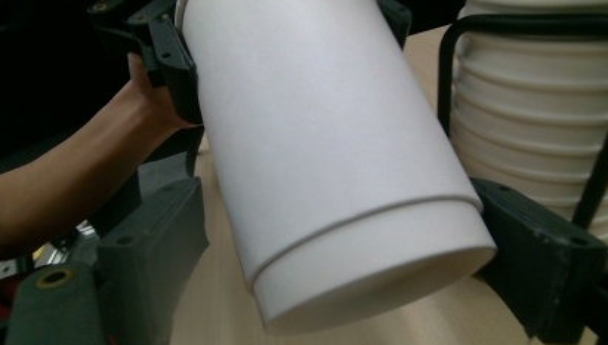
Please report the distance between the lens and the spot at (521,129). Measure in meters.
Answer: 0.13 m
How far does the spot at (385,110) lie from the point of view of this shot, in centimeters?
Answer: 8 cm
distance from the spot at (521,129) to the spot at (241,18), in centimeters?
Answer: 12 cm
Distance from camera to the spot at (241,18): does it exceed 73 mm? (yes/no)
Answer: yes
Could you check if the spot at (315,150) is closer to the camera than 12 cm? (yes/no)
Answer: yes
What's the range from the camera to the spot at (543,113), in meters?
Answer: 0.12 m
